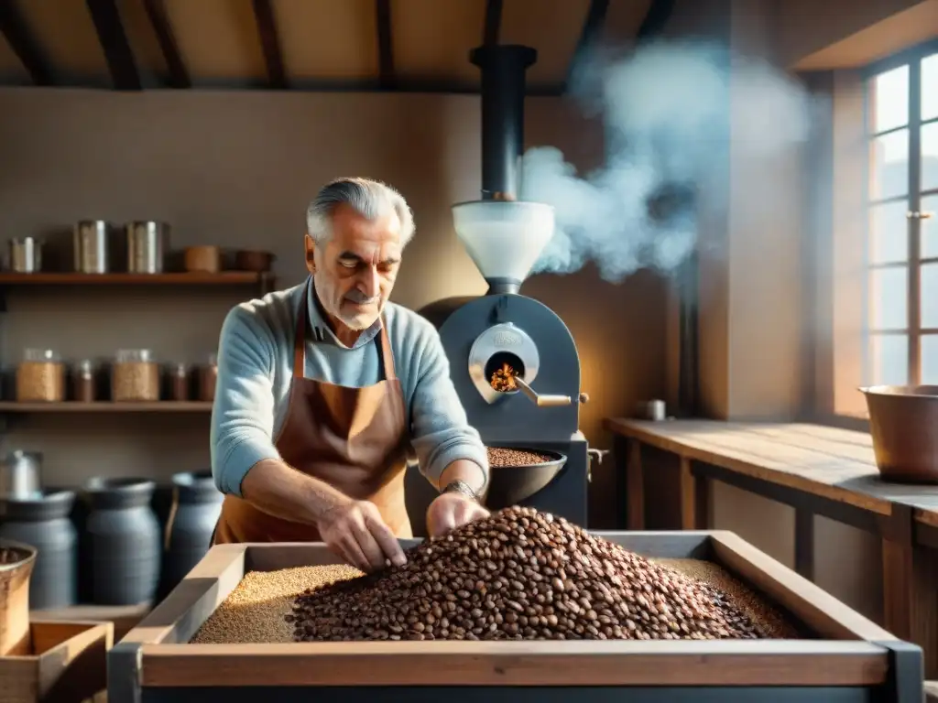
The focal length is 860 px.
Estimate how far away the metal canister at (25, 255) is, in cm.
405.9
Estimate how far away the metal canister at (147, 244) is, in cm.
399.0
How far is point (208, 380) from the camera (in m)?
4.004
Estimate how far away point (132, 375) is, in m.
3.939
